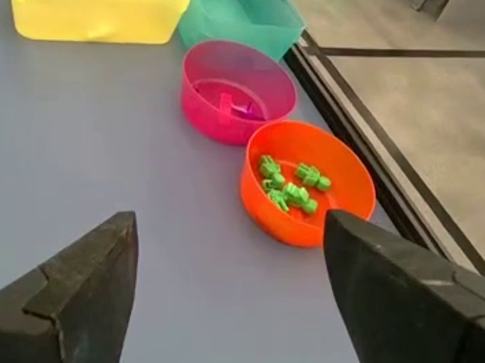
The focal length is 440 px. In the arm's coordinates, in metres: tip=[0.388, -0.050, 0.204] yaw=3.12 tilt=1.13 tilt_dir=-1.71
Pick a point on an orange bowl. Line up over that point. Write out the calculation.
Orange bowl: pixel (343, 184)
Spot straight below the gripper: below the image
Error right in the image ≈ 0.185 m
Error up in the image ≈ 0.205 m
Image right, in the arm's axes = (cos(yaw), sin(yaw)) = (cos(3.12), sin(3.12)) = (-1.000, 0.022)
Image up, in the arm's axes = (-sin(yaw), cos(yaw)) = (-0.022, -1.000)
Move = error right × image right + error up × image up = 0.185 × (-1.000, 0.022) + 0.205 × (-0.022, -1.000) = (-0.190, -0.201) m
Target = tip + move = (0.388, -0.050) + (-0.190, -0.201) = (0.198, -0.251) m
Length of the move = √((-0.190)² + (-0.201)²) = 0.277 m
Lined up to begin with (within 0.02 m)? 0.277 ≥ 0.02, so no
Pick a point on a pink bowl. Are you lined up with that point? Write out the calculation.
Pink bowl: pixel (204, 68)
Spot straight below the gripper: below the image
Error right in the image ≈ 0.050 m
Error up in the image ≈ 0.332 m
Image right, in the arm's axes = (cos(yaw), sin(yaw)) = (cos(3.12), sin(3.12)) = (-1.000, 0.022)
Image up, in the arm's axes = (-sin(yaw), cos(yaw)) = (-0.022, -1.000)
Move = error right × image right + error up × image up = 0.050 × (-1.000, 0.022) + 0.332 × (-0.022, -1.000) = (-0.057, -0.331) m
Target = tip + move = (0.388, -0.050) + (-0.057, -0.331) = (0.331, -0.381) m
Length of the move = √((-0.057)² + (-0.331)²) = 0.336 m
Lined up (within 0.02 m)? 0.336 ≥ 0.02, so no
